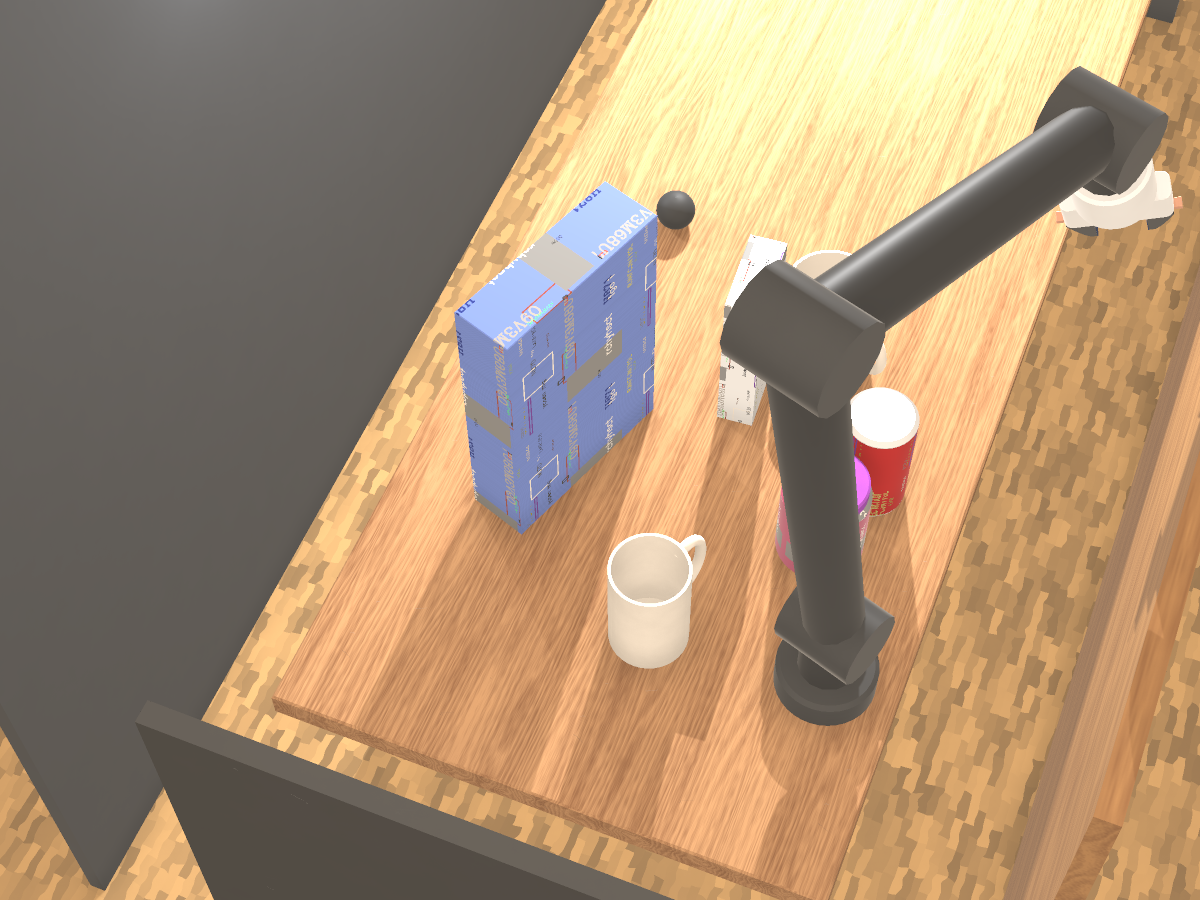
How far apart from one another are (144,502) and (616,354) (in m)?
0.69

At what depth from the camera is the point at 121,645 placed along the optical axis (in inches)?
91.61

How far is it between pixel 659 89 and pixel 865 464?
1.887 feet

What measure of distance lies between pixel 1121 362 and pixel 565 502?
1.29 metres

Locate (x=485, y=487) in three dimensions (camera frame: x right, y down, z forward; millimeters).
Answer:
(-105, 34, 1889)

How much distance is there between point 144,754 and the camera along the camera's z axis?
8.178 feet

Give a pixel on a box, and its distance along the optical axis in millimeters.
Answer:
[560,355], 1749 millimeters

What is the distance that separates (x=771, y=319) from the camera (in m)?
1.24

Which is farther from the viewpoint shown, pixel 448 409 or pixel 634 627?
pixel 448 409

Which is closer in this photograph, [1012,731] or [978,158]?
[978,158]

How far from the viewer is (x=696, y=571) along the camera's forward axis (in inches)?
72.34

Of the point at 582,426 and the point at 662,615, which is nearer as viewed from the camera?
the point at 662,615

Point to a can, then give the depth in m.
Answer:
(885, 442), 1.811 m

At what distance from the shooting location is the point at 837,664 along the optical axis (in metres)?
1.70

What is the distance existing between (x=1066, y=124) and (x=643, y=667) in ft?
2.03

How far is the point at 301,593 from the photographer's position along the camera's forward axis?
273.9cm

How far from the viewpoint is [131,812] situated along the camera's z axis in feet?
8.24

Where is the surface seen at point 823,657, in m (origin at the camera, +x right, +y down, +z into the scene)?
(0.186, 0.173, 1.709)

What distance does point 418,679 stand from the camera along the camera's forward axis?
1822 millimetres
